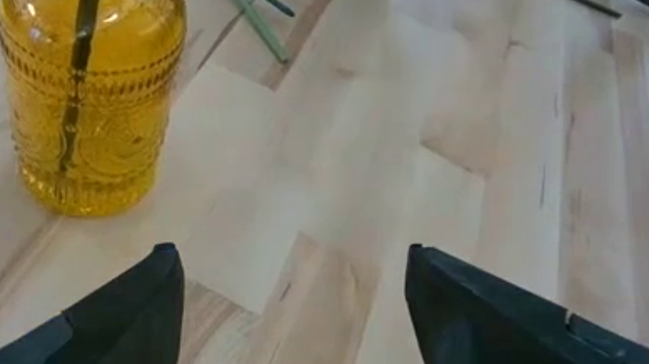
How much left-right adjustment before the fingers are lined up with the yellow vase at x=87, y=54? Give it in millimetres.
63mm to the left, more or less.
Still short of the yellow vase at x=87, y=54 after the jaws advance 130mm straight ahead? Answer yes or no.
No.
